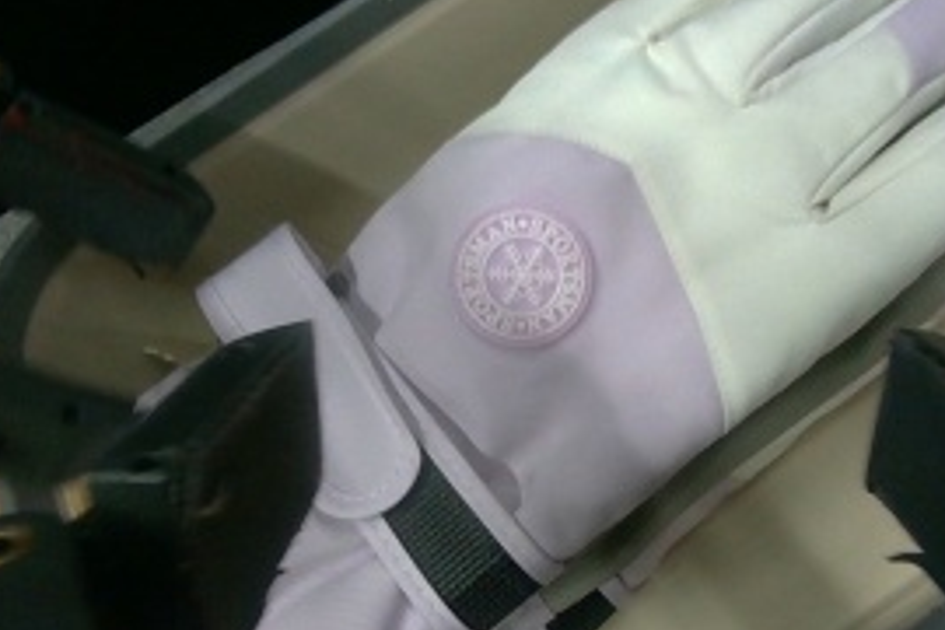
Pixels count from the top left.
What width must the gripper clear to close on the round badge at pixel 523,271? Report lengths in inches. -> 1.1 in
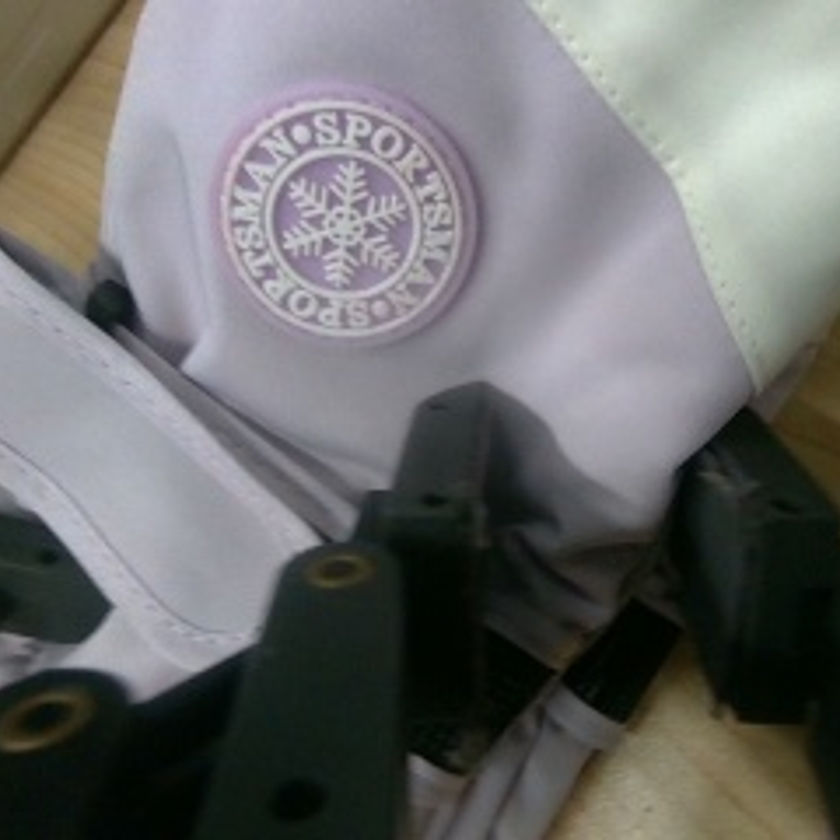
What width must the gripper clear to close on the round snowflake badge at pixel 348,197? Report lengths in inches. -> 1.3 in
